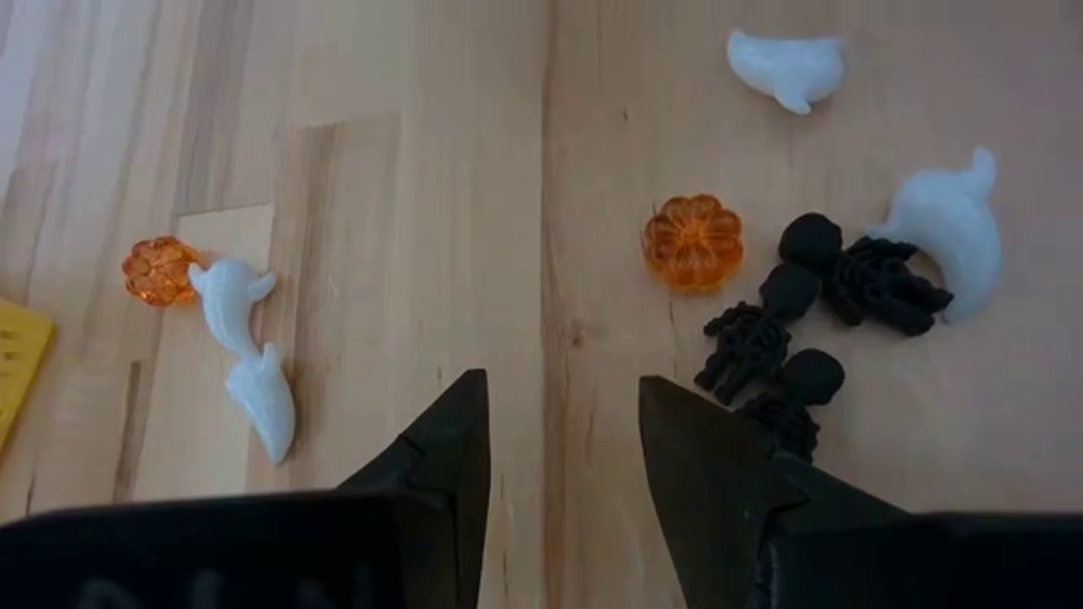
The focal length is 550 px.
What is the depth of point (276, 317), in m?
0.170
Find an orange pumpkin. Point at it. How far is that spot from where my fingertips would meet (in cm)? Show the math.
Where the fingertips would meet: pixel (595, 405), depth ≈ 11.0 cm
Orange pumpkin: pixel (692, 241), depth ≈ 12.9 cm
Forward = object depth − fingertip depth = 12.9 − 11.0 = 1.9 cm
Right of the fingertips ≈ 2.5 cm
Down from the fingertips ≈ -3.5 cm
Total distance = √(forward² + right² + down²) = √(1.9² + 2.5² + (-3.5)²) = 4.7 cm
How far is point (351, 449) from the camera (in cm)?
15.3
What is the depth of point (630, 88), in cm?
15.1
